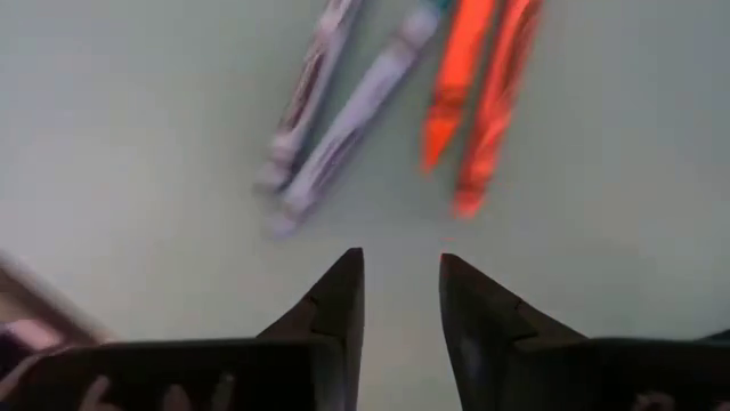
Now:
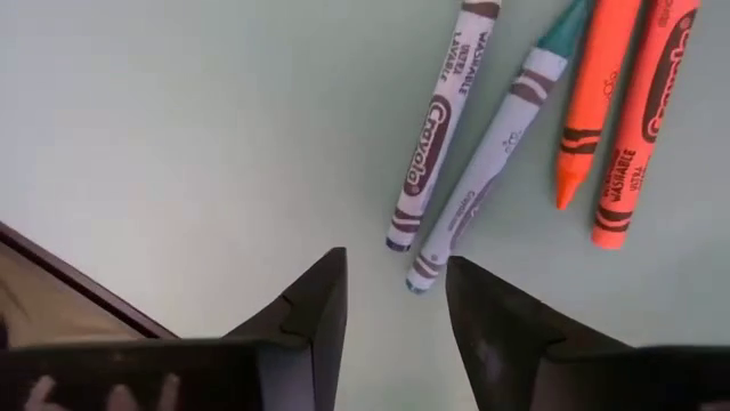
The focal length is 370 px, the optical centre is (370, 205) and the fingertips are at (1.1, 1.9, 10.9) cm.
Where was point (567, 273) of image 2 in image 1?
[433, 237]
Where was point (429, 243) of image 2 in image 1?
[297, 186]
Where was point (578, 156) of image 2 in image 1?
[446, 115]
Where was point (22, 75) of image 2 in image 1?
out of view
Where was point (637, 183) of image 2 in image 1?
[495, 149]
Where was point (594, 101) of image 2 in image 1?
[463, 57]
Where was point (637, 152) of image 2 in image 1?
[496, 118]
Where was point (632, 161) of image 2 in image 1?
[492, 126]
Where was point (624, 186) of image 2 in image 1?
[485, 151]
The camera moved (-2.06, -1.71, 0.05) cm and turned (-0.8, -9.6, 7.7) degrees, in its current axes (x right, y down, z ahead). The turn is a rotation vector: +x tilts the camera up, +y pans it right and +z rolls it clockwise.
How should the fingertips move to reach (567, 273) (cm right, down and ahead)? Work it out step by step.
In image 1: (433, 237)
Lens distortion: small
Corrected for the turn = (433, 237) rotated by (0.8, 9.6, -7.7) degrees = (503, 220)
Disparity in x = 503 - 567 = -64 px
Pixels from centre = 503 - 370 = 133 px
Depth = (focal length * move right - pixels from centre * move ahead) / disparity = (370 * (-2.06) - 133 * 0.05) / (-64) = (-762.2 - 6.65) / (-64) = -768.85 / (-64) = 12.0 cm
Right of the camera = (x - centre x) * depth / focal length = (567 - 370) * 12.0 / 370 = 6.4 cm
Down from the camera = (y - centre y) * depth / focal length = (273 - 205) * 12.0 / 370 = 2.2 cm
From the fingertips = (right, down, depth) - fingertips = (6.4, 2.2, 12.0) - (1.1, 1.9, 10.9) = (5.3, 0.3, 1.1) cm
Would the fingertips close on that exact spot? no
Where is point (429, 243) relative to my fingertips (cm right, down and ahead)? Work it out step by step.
In image 1: (297, 186)
Lens distortion: small
Corrected for the turn = (297, 186) rotated by (0.8, 9.6, -7.7) degrees = (358, 187)
Disparity in x = 358 - 429 = -71 px
Pixels from centre = 358 - 370 = -12 px
Depth = (focal length * move right - pixels from centre * move ahead) / disparity = (370 * (-2.06) - (-12) * 0.05) / (-71) = (-762.2 - (-0.6)) / (-71) = -761.6 / (-71) = 10.7 cm
Right of the camera = (x - centre x) * depth / focal length = (429 - 370) * 10.7 / 370 = 1.7 cm
Down from the camera = (y - centre y) * depth / focal length = (243 - 205) * 10.7 / 370 = 1.1 cm
From the fingertips = (right, down, depth) - fingertips = (1.7, 1.1, 10.7) - (1.1, 1.9, 10.9) = (0.6, -0.8, -0.2) cm
Would the fingertips close on that exact spot? yes
